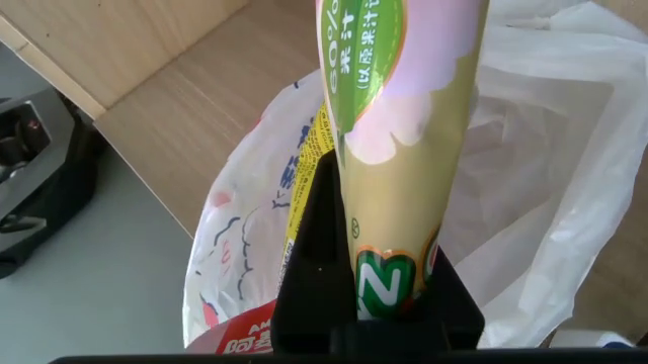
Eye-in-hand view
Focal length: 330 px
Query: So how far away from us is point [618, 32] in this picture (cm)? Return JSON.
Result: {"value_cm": 18.1}
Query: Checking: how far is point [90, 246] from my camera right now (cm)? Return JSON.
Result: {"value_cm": 109.0}
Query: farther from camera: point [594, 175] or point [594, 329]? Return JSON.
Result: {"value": "point [594, 329]"}
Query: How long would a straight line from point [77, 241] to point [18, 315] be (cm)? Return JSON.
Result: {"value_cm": 26.8}
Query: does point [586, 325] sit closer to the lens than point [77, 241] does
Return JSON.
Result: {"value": true}
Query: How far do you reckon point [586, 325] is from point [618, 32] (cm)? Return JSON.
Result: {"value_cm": 22.9}
